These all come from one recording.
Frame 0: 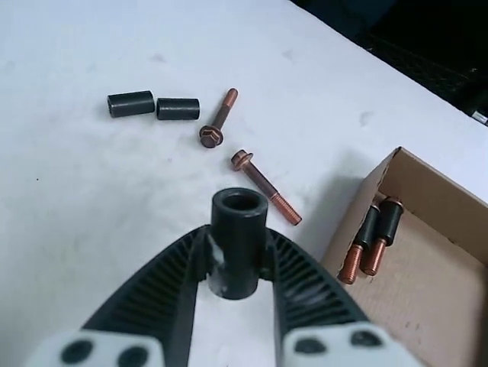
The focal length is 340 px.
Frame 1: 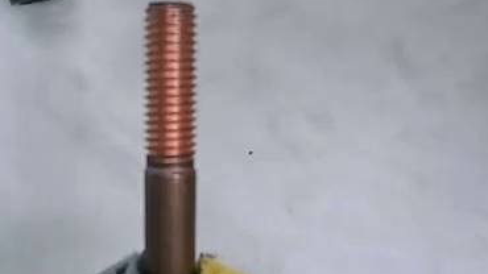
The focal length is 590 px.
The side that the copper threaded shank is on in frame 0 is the right.
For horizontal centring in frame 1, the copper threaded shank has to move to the right.
